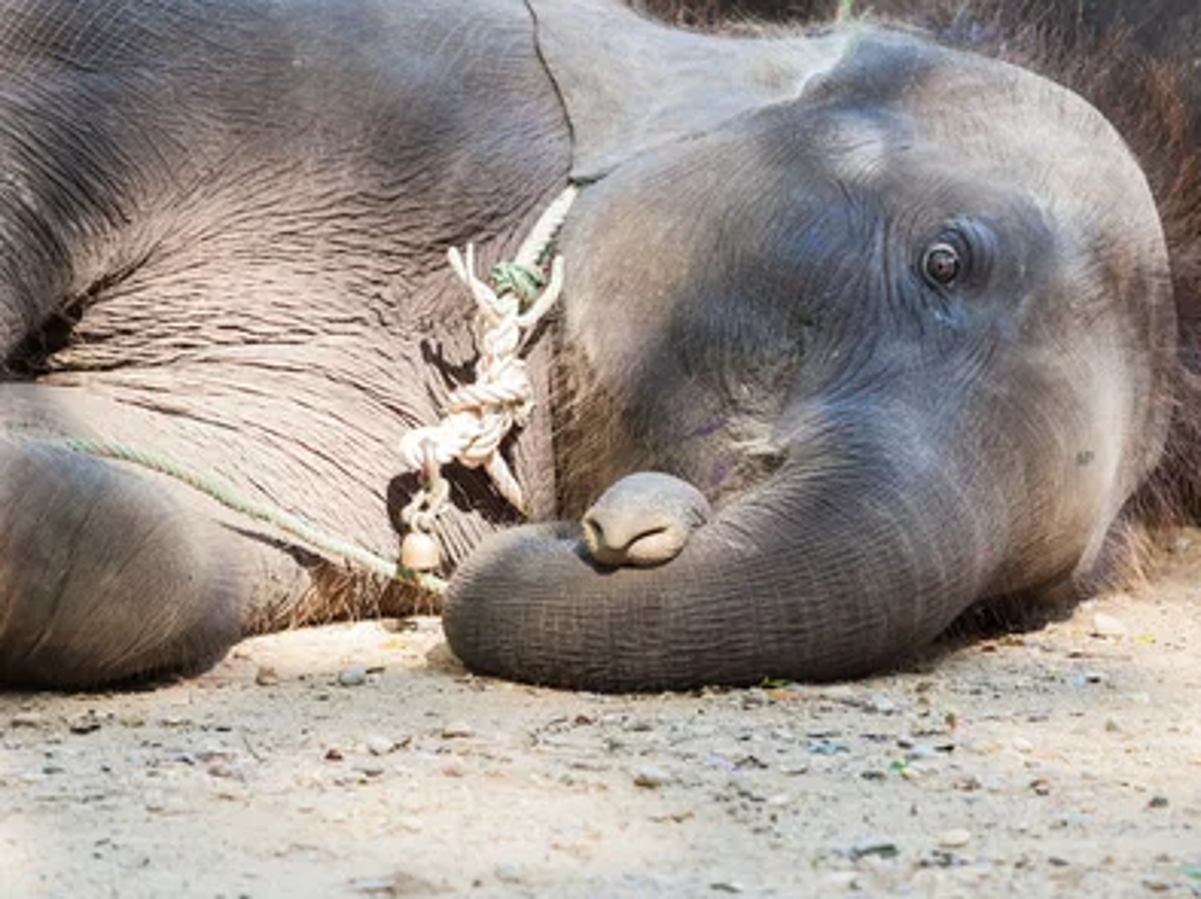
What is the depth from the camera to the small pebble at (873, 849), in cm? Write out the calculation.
Opposite edges: (849, 851), (899, 849)
Physical span across the line of sight ≈ 4.3 cm
Span in the image = √((899 - 849)² + (851 - 849)²) = 50 px
Focal length ≈ 6170 px
Distance = focal length × physical span / span in the image = 6170 × 4.3 / 50 = 530.6 cm
